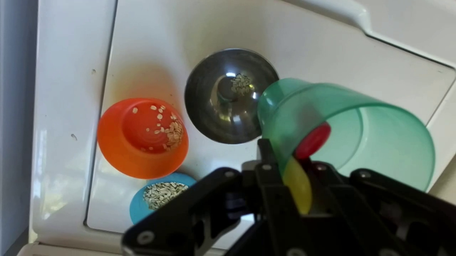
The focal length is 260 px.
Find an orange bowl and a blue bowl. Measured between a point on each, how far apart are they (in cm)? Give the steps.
Orange bowl: pixel (137, 161), depth ≈ 38.8 cm
Blue bowl: pixel (138, 206), depth ≈ 41.1 cm
Difference in the image plane ≈ 7.4 cm
Depth difference = 41.1 − 38.8 = 2.3 cm
Distance = √(difference in the image plane² + depth difference²) = √(7.4² + 2.3²) = 7.7 cm
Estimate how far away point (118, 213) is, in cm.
45.0
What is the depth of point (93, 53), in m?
0.35
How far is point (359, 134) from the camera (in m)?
0.21
